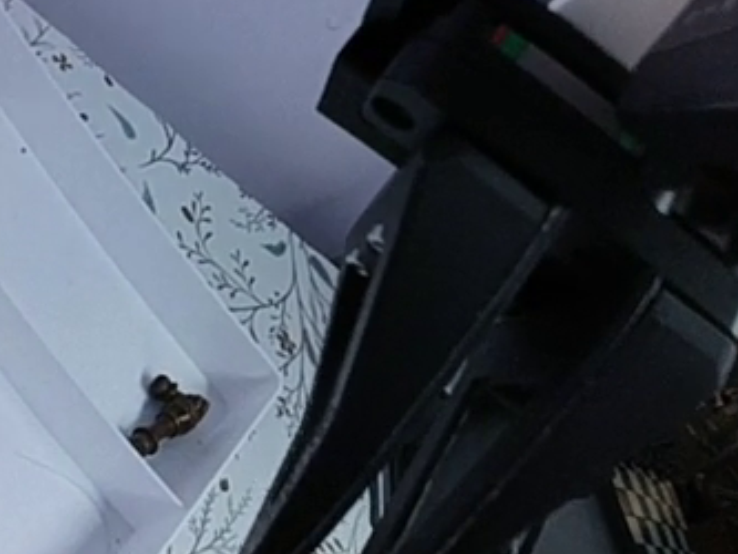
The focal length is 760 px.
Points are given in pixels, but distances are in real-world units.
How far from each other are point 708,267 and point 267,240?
404 millimetres

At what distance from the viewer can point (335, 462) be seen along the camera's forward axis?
111 millimetres

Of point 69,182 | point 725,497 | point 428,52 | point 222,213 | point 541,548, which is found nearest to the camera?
point 428,52

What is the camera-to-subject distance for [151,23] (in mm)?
467

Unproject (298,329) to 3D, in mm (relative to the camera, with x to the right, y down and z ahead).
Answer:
(-44, 33, 470)

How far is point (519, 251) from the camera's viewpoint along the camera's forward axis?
10.5 centimetres

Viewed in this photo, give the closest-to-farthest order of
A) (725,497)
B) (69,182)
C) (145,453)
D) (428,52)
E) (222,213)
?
(428,52) → (145,453) → (69,182) → (222,213) → (725,497)

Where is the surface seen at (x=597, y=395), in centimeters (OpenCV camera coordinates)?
(3.4, 1.8, 10.8)

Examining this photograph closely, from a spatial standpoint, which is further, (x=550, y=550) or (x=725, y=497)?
(x=725, y=497)

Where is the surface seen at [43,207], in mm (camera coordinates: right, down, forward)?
(-156, -32, 339)

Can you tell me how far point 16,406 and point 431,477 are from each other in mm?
212

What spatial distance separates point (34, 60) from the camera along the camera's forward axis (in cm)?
33.3

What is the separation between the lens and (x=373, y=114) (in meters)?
0.12

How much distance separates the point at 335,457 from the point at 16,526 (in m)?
0.19

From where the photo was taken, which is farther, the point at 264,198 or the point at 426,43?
the point at 264,198

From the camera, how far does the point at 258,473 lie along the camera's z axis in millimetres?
369

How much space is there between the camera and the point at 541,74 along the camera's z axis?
107 mm

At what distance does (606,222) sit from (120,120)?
38.4 centimetres

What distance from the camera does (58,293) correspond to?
320mm

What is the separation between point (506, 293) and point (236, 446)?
24.1 cm

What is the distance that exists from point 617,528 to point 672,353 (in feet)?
2.25

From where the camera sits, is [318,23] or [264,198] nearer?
[318,23]

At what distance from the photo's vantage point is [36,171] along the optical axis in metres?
0.35
